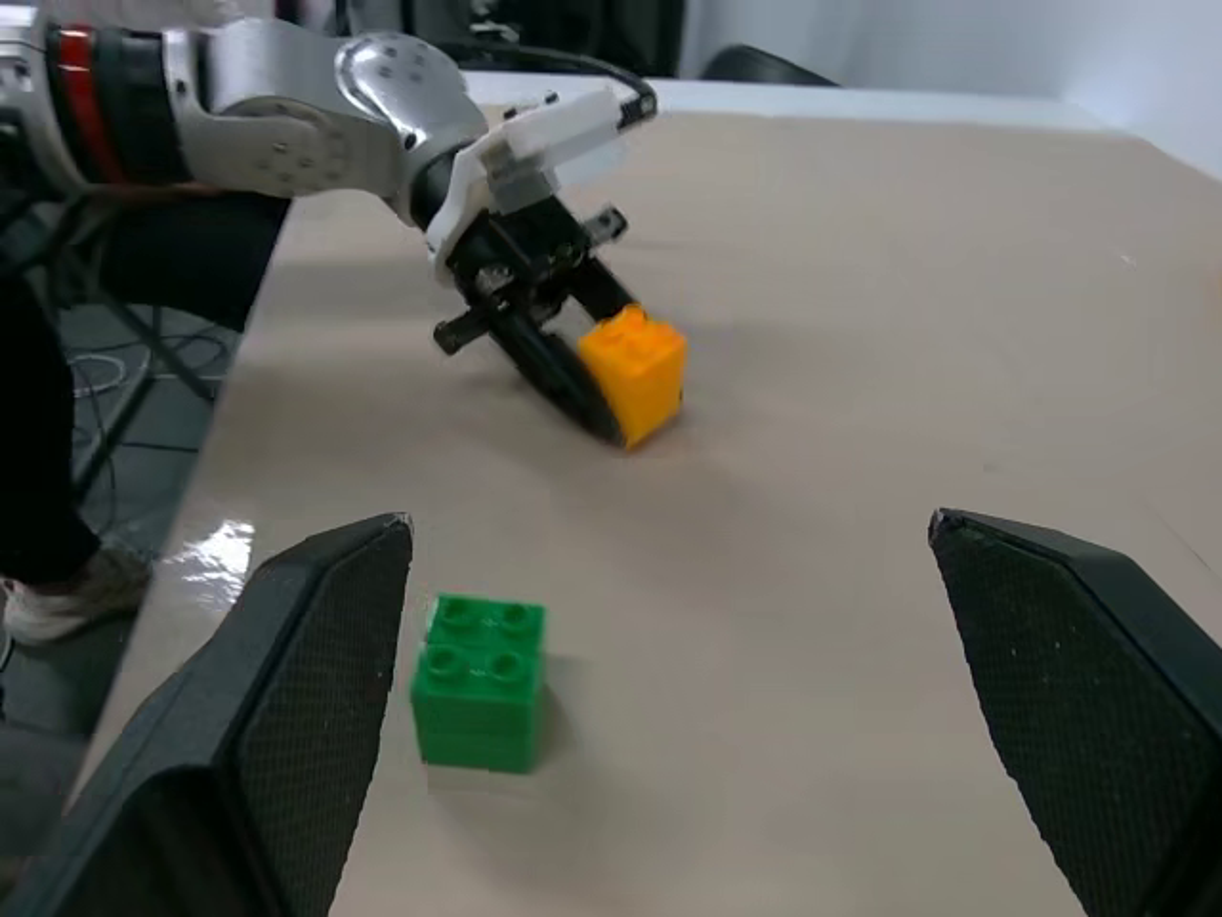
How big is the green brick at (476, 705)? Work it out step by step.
Real span ≈ 4.5 cm
Edge pixels: (470, 767), (487, 599)
Apparent span = sqrt((487 - 470)^2 + (767 - 599)^2) = 169 px
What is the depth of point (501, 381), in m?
0.339
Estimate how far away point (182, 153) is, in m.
0.289
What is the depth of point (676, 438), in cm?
31.9
